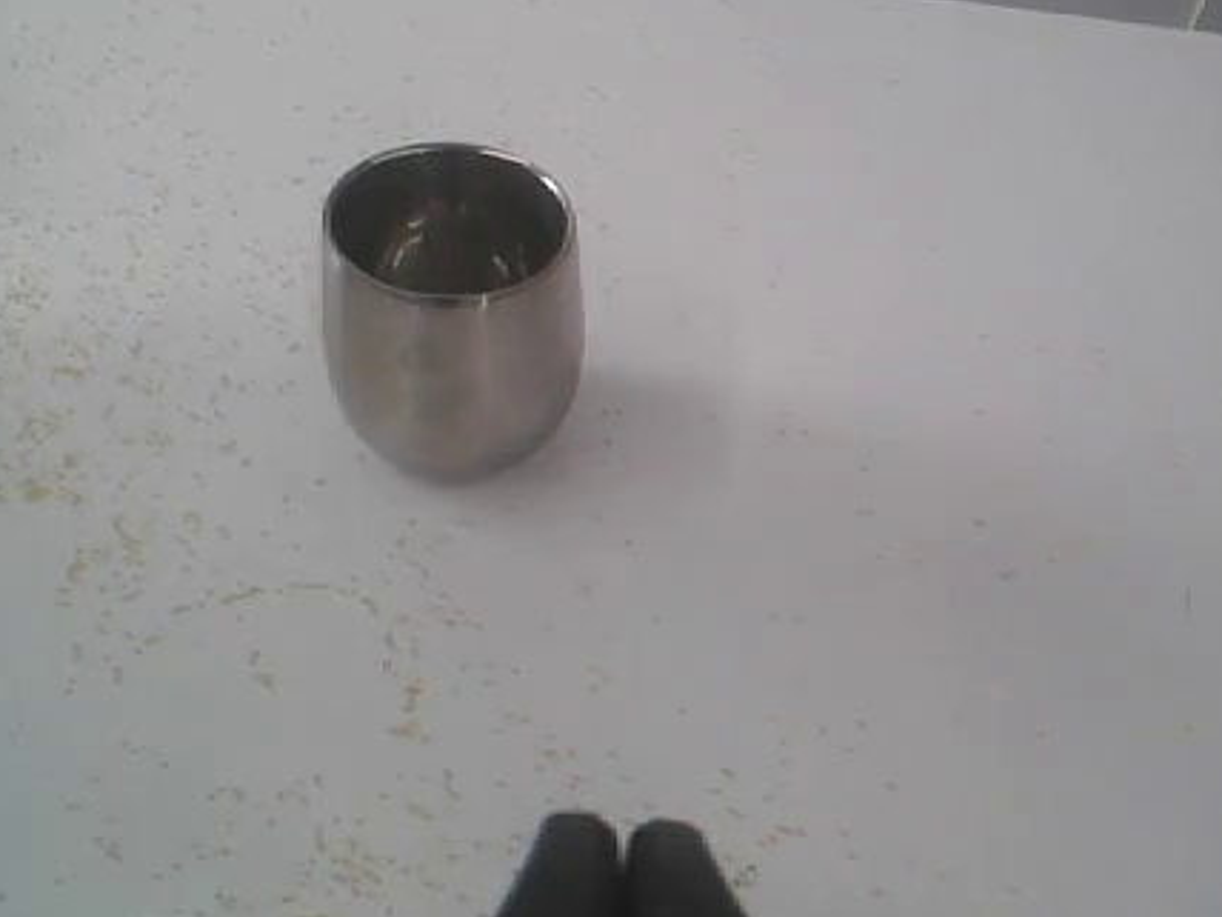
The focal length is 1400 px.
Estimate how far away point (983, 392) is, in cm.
45.0
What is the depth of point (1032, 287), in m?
0.49
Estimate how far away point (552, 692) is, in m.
0.37
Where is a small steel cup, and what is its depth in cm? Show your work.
Pixel: (449, 272)
Opposite edges: (453, 144), (453, 478)
Apparent size = 478 - 144 = 334 px
Physical size ≈ 9.3 cm
Distance from the camera = focal length × physical size / apparent size = 1400 × 9.3 / 334 = 39.0 cm
